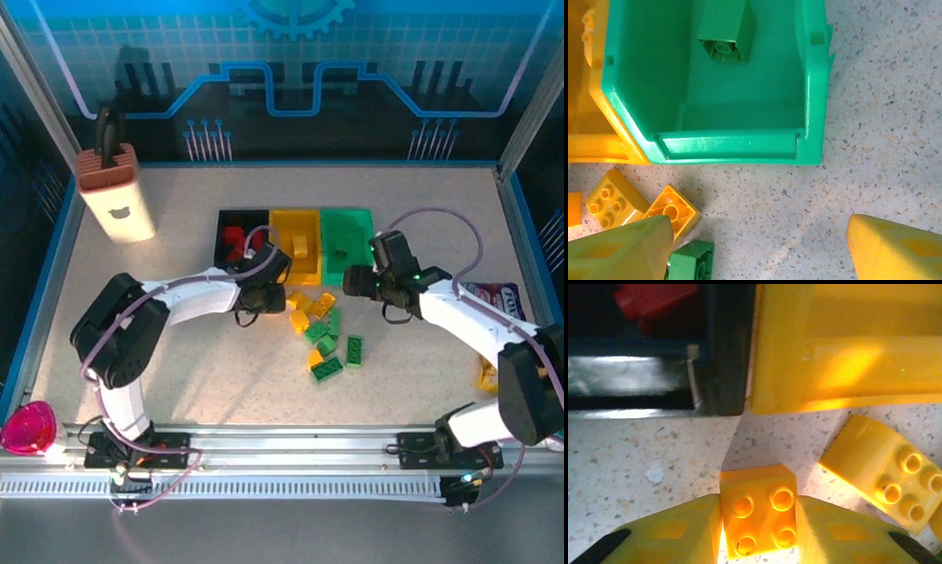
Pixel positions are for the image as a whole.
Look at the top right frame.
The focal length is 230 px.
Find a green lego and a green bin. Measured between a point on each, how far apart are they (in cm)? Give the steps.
Green lego: at (723, 32), depth ~ 16.2 cm
Green bin: at (737, 148), depth ~ 14.8 cm
Difference in the image plane ~ 8.4 cm
Depth difference = 16.2 - 14.8 = 1.4 cm
Distance = sqrt(difference in the image plane**2 + depth difference**2) = sqrt(8.4**2 + 1.4**2) = 8.5 cm
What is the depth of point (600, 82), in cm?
12.7
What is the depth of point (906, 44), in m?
0.168
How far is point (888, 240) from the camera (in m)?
0.068
